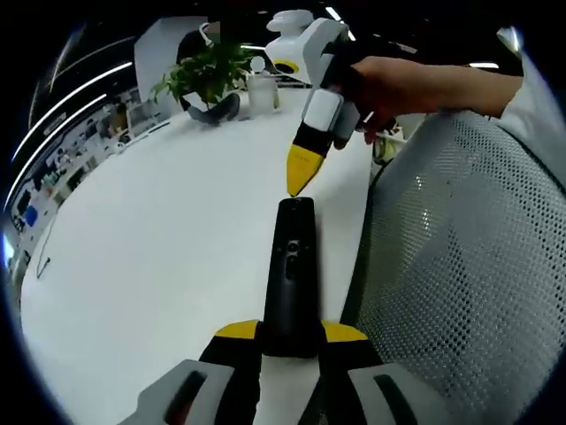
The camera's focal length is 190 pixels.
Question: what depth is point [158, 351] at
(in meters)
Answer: 0.100 meters

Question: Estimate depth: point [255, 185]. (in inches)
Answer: 9.5 inches

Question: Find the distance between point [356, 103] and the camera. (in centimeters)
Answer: 13.2 centimeters

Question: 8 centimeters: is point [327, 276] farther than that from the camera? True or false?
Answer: true

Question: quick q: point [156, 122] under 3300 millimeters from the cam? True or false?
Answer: true

